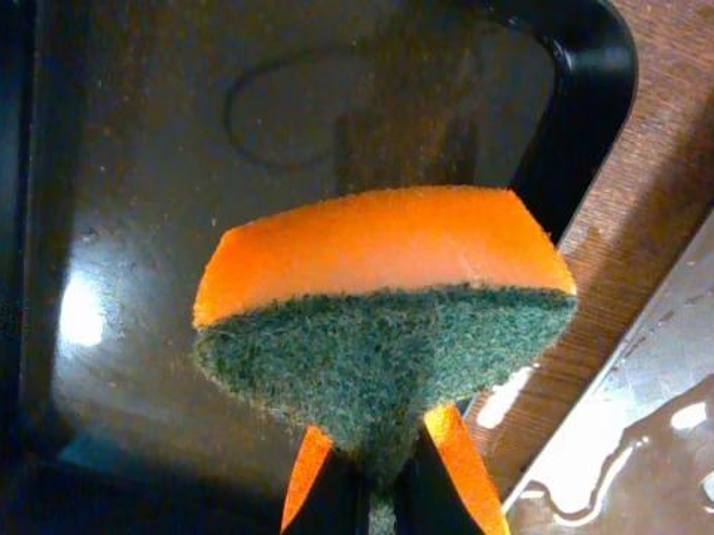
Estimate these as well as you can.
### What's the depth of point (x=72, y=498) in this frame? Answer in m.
About 0.244 m.

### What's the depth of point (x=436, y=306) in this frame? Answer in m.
About 0.062 m.

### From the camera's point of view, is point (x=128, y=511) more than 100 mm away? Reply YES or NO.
YES.

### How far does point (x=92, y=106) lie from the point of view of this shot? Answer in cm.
About 17.8 cm.

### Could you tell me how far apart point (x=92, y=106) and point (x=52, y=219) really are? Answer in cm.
About 5.0 cm.

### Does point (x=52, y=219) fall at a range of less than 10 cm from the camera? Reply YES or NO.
NO.

